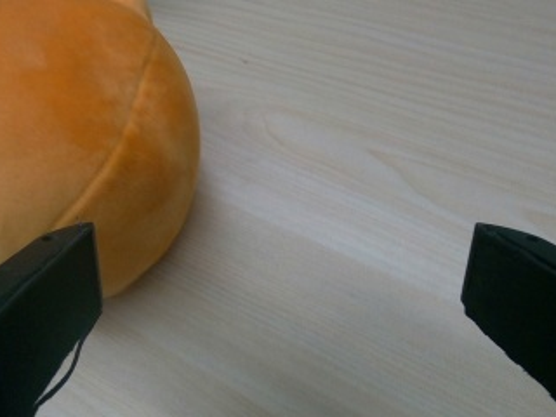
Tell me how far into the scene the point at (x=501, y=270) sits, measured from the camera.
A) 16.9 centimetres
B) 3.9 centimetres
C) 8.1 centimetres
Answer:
C) 8.1 centimetres
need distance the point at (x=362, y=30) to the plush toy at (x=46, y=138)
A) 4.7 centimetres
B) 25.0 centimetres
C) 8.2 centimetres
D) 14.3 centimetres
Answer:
B) 25.0 centimetres
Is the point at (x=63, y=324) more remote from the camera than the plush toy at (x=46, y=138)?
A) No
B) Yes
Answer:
A) No
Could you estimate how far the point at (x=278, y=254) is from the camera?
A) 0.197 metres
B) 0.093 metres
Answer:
A) 0.197 metres
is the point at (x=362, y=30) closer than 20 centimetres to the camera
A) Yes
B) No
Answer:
B) No
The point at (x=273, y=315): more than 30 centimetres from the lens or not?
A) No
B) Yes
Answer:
A) No
